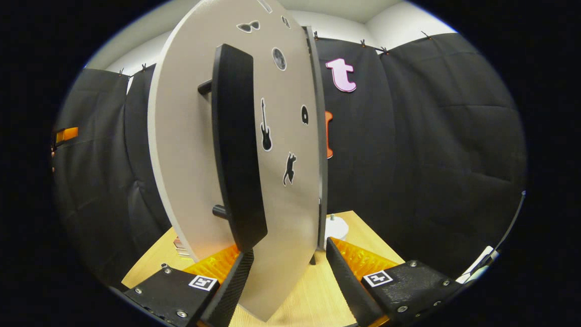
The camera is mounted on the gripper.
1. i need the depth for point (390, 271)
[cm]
Approximately 6.1 cm.
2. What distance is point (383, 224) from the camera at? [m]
Its depth is about 1.043 m.
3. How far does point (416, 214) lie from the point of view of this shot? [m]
About 0.756 m from the camera.
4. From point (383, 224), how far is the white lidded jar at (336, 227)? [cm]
About 78.1 cm, straight-line.
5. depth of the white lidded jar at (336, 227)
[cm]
The white lidded jar at (336, 227) sits about 57.6 cm away.
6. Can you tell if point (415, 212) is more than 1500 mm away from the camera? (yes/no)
No
